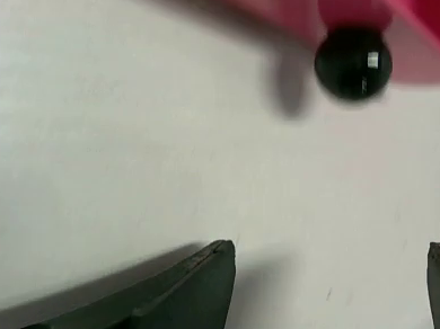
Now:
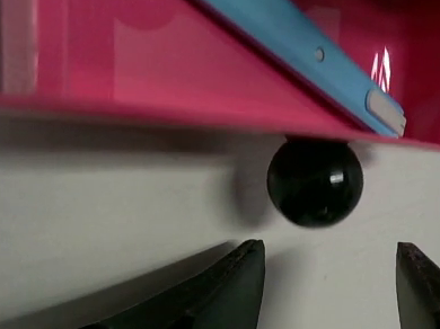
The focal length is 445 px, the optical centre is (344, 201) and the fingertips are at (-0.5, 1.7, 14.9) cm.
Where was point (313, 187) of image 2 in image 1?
[352, 68]
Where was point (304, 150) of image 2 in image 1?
[345, 36]
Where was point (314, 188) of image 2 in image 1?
[353, 70]
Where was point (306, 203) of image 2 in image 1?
[345, 81]
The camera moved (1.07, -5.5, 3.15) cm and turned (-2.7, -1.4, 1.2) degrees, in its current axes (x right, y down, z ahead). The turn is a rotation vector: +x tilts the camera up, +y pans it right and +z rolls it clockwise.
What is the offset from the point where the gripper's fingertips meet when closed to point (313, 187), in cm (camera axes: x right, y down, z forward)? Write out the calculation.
In image 1: (352, 68)
Lens distortion: small
Corrected for the turn = (352, 68) rotated by (2.7, 1.4, -1.2) degrees = (360, 44)
Parallax in y = 44 − 187 = -143 px
Pixels from centre = 44 − 201 = -157 px
Depth = (focal length × move down − pixels from centre × move ahead) / parallax = (445 × (-5.5) − (-157) × 3.15) / (-143) = (-2447.5 − (-494.55)) / (-143) = -1952.95 / (-143) = 13.7 cm
Right of the camera = (x − centre x) × depth / focal length = (313 − 344) × 13.7 / 445 = -1.0 cm
Down from the camera = (y − centre y) × depth / focal length = (187 − 201) × 13.7 / 445 = -0.4 cm
Offset = (right, down, depth) − fingertips = (-1.0, -0.4, 13.7) − (-0.5, 1.7, 14.9) = (-0.5, -2.1, -1.2) cm
Between the fingers? no
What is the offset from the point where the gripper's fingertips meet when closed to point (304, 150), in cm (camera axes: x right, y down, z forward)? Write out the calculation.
In image 1: (345, 36)
Lens distortion: small
Corrected for the turn = (345, 36) rotated by (2.7, 1.4, -1.2) degrees = (352, 12)
Parallax in y = 12 − 150 = -138 px
Pixels from centre = 12 − 201 = -189 px
Depth = (focal length × move down − pixels from centre × move ahead) / parallax = (445 × (-5.5) − (-189) × 3.15) / (-138) = (-2447.5 − (-595.35)) / (-138) = -1852.15 / (-138) = 13.4 cm
Right of the camera = (x − centre x) × depth / focal length = (304 − 344) × 13.4 / 445 = -1.2 cm
Down from the camera = (y − centre y) × depth / focal length = (150 − 201) × 13.4 / 445 = -1.5 cm
Offset = (right, down, depth) − fingertips = (-1.2, -1.5, 13.4) − (-0.5, 1.7, 14.9) = (-0.7, -3.2, -1.5) cm
Between the fingers? no
